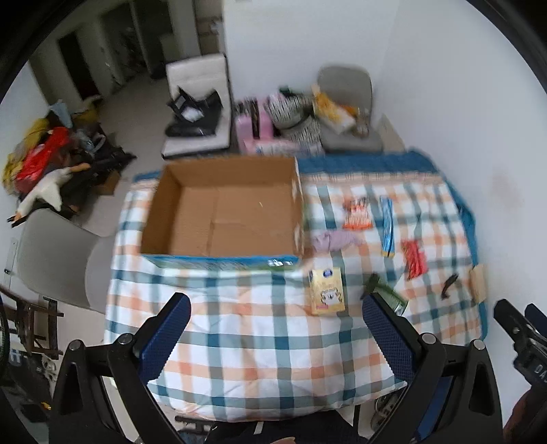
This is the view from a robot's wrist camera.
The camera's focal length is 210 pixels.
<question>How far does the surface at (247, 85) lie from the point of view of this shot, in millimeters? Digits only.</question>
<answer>1030</answer>
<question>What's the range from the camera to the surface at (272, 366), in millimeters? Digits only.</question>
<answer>345</answer>
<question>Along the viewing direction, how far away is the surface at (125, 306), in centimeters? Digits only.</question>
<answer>37.8</answer>
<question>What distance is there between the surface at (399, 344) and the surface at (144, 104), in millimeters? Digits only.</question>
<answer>2849</answer>
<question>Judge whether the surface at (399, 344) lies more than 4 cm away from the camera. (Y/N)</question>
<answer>Y</answer>
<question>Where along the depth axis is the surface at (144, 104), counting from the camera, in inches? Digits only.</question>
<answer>72.5</answer>
